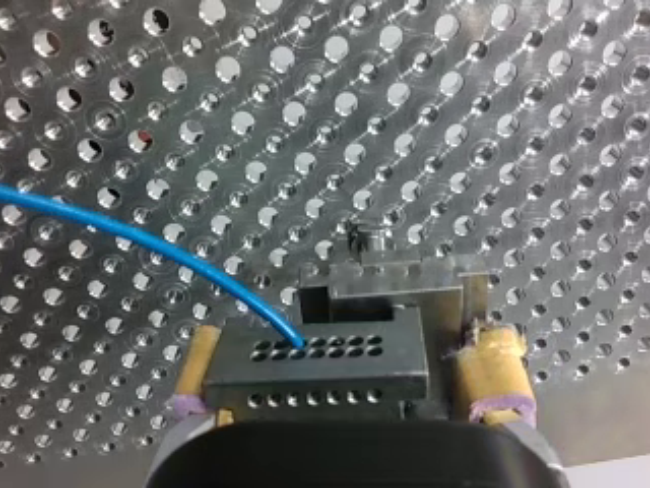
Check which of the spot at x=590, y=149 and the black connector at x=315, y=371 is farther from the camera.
the spot at x=590, y=149
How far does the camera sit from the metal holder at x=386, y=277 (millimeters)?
131 millimeters
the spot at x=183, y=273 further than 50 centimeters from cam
no
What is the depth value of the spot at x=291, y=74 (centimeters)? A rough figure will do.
23 centimeters
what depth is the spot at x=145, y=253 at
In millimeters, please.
260 millimeters
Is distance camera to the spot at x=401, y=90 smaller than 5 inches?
no
